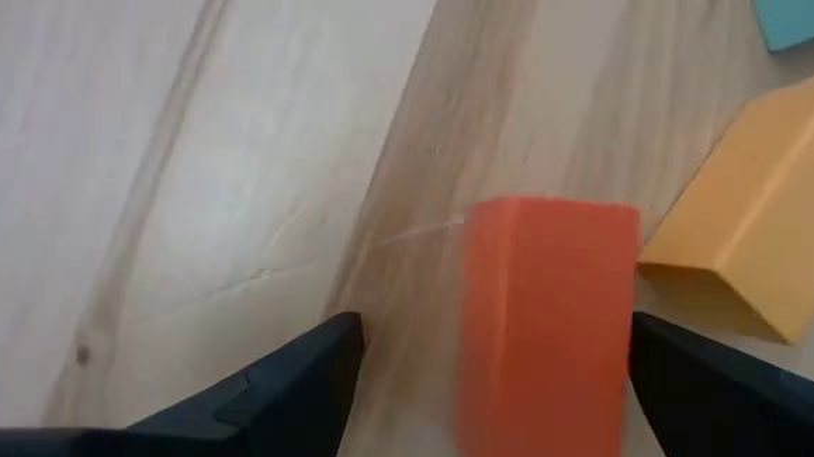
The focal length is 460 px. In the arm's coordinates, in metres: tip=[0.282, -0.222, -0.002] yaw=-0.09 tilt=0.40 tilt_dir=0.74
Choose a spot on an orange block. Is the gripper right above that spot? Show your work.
Orange block: at (771, 229)
Going straight down, the gripper lands at: (487, 335)
Error right in the image ≈ 0.052 m
Error up in the image ≈ 0.025 m
Image right, in the arm's axes = (cos(yaw), sin(yaw)) = (cos(-0.09), sin(-0.09)) = (0.996, -0.090)
Image up, in the arm's axes = (-sin(yaw), cos(yaw)) = (0.090, 0.996)
Move = error right × image right + error up × image up = 0.052 × (0.996, -0.090) + 0.025 × (0.090, 0.996) = (0.054, 0.020) m
New position = tip + move = (0.282, -0.222) + (0.054, 0.020) = (0.336, -0.202) m
Length of the move = √(0.054² + 0.020²) = 0.058 m
Lined up (within 0.02 m)? 0.058 ≥ 0.02, so no
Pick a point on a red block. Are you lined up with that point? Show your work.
Red block: at (543, 343)
Going straight down, the gripper lands at: (487, 335)
Error right in the image ≈ 0.003 m
Error up in the image ≈ 0.003 m
Image right, in the arm's axes = (cos(yaw), sin(yaw)) = (cos(-0.09), sin(-0.09)) = (0.996, -0.090)
Image up, in the arm's axes = (-sin(yaw), cos(yaw)) = (0.090, 0.996)
Move = error right × image right + error up × image up = 0.003 × (0.996, -0.090) + 0.003 × (0.090, 0.996) = (0.003, 0.003) m
New position = tip + move = (0.282, -0.222) + (0.003, 0.003) = (0.285, -0.219) m
Length of the move = √(0.003² + 0.003²) = 0.004 m
Lined up (within 0.02 m)? 0.004 < 0.02, so yes
